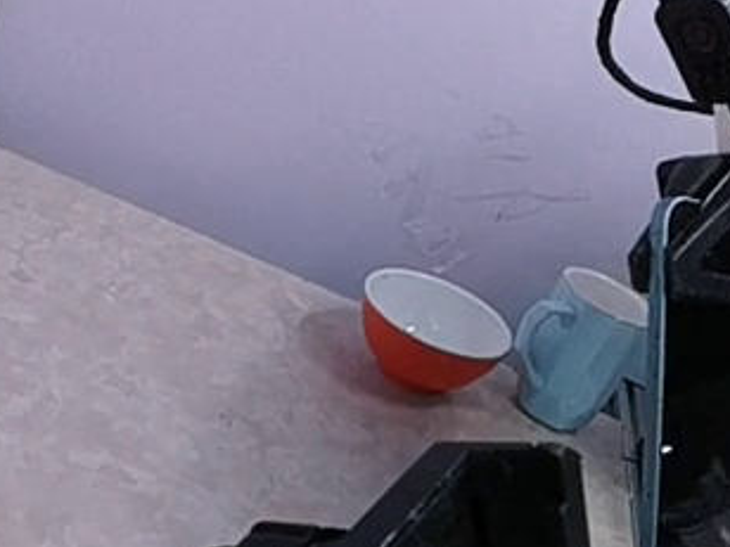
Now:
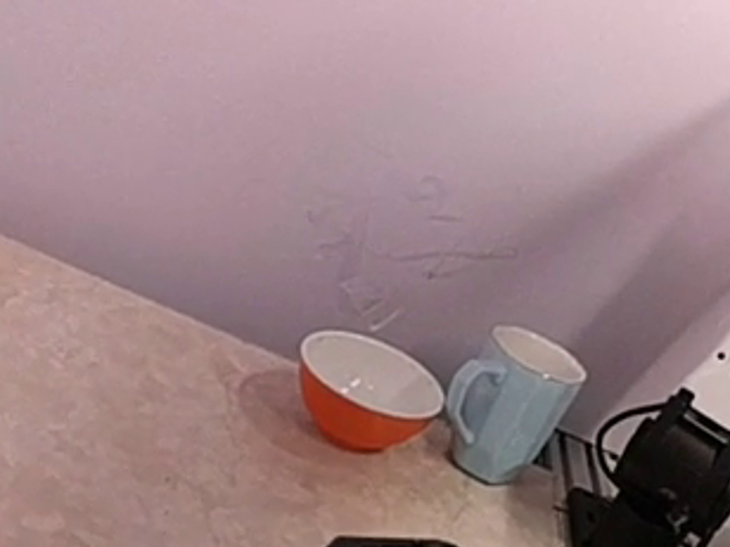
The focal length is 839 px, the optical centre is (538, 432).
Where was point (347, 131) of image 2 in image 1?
[414, 67]
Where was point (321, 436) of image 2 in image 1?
[382, 377]
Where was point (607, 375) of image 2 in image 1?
hidden
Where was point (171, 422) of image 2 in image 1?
[227, 358]
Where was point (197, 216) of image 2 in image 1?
[258, 153]
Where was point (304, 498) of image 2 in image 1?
[364, 438]
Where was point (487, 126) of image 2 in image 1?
[559, 64]
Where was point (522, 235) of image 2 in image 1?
[594, 177]
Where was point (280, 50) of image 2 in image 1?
out of view
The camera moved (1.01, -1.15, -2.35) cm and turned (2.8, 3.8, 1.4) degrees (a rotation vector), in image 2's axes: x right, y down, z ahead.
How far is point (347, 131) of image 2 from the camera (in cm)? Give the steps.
Match in image 1: (414, 67)
Lens distortion: too large to triangulate
Estimated depth ≈ 69.2 cm
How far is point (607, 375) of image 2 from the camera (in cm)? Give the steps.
Match in image 1: hidden, so can't triangulate
Estimated depth ≈ 81.1 cm
